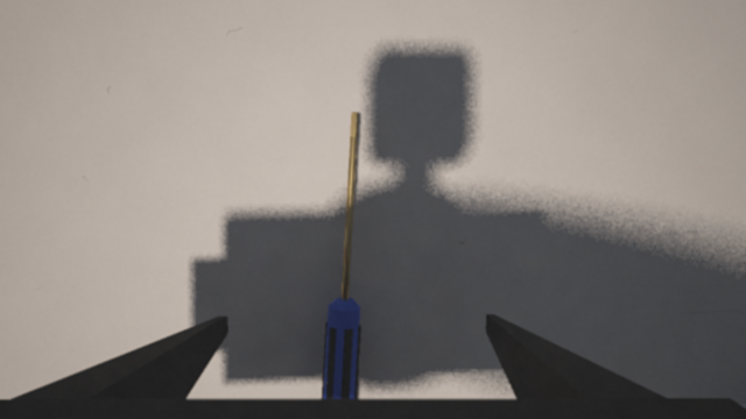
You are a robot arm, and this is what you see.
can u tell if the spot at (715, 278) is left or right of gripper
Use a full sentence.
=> Compared with the jaws, the spot at (715, 278) is off to the right.
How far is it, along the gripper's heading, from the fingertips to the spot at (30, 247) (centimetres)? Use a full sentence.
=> In the gripper's forward direction, the gap from the tips to the spot at (30, 247) measures 0.7 centimetres.
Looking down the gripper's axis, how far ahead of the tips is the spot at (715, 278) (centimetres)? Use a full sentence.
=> The approach depth from the fingertips to the spot at (715, 278) is about 2.1 centimetres.
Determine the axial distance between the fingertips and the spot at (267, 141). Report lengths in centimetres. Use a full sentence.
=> Along where the gripper points, the separation between its tips and the spot at (267, 141) is 1.9 centimetres.
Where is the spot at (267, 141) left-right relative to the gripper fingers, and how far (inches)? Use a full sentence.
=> With respect to the gripper tips, the lateral displacement of the spot at (267, 141) is 1.5 inches left.
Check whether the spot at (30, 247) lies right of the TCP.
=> no
